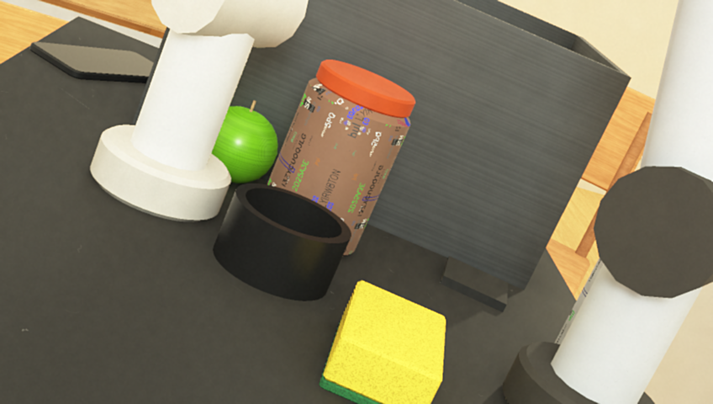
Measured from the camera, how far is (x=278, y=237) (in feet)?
2.28

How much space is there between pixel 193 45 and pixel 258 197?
0.401ft

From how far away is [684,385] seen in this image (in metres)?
1.30

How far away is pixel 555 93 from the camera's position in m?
0.90

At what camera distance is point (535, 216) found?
0.93 meters

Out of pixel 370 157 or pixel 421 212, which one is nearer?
pixel 370 157

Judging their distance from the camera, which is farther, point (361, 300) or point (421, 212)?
point (421, 212)

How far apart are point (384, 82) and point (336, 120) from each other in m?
0.07

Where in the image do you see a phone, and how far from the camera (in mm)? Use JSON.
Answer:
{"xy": [95, 62], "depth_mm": 1043}

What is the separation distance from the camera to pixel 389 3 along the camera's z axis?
88.4 cm

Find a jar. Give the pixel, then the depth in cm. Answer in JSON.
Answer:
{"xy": [344, 142], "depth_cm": 77.5}

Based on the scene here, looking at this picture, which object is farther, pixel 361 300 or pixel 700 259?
pixel 361 300

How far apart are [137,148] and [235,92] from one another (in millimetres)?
173

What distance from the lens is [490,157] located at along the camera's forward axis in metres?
0.92

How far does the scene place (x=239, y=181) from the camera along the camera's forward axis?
2.886 ft

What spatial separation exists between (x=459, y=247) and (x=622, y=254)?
12.24 inches

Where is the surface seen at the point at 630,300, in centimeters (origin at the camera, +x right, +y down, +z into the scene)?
(17.8, 6.4, 65.3)

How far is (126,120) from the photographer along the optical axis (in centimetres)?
93.5

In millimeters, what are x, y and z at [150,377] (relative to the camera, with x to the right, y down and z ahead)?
(-112, 95, 544)
